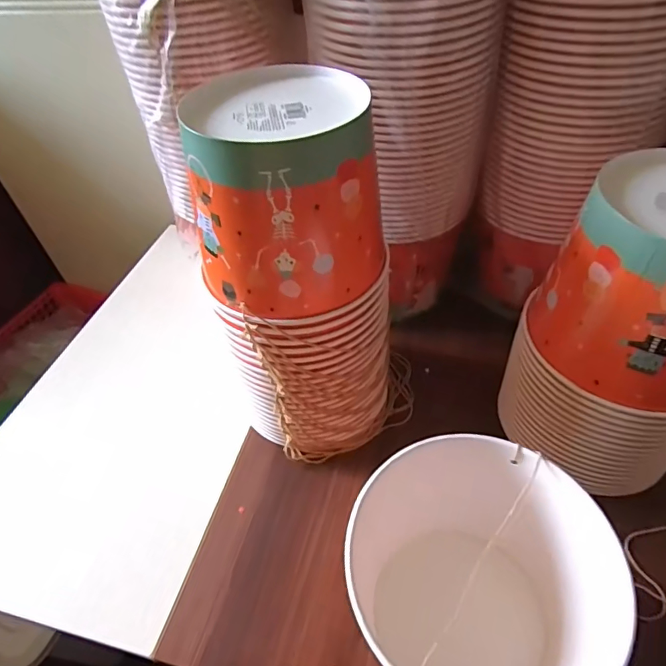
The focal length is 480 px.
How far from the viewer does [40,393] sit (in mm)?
589

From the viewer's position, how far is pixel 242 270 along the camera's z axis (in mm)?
347

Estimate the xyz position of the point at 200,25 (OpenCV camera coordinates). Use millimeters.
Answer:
(-115, -267, 415)

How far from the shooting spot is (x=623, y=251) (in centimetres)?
30.7

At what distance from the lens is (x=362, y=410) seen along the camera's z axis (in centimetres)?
48.9

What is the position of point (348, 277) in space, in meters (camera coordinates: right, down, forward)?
(0.011, -0.042, 0.365)

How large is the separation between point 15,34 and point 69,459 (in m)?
0.939

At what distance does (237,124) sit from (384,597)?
0.378 metres

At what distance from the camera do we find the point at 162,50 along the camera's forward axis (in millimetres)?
439

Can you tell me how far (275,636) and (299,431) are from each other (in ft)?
0.553

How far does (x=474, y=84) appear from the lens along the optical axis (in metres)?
0.426

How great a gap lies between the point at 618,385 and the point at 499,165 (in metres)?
0.245

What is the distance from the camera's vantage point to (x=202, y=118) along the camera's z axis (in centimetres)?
33.1

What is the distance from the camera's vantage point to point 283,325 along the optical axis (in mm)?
370

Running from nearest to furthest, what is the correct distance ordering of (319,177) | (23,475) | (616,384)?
1. (319,177)
2. (616,384)
3. (23,475)

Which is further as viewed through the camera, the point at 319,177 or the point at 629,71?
the point at 629,71

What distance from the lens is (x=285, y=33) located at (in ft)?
1.615

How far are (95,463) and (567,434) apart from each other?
563 millimetres

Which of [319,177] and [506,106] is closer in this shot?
[319,177]

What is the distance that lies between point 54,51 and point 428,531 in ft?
4.191

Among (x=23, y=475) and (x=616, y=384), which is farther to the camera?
(x=23, y=475)

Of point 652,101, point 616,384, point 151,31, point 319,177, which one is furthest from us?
point 151,31

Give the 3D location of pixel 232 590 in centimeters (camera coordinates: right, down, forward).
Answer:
(-8.7, 22.1, 41.1)
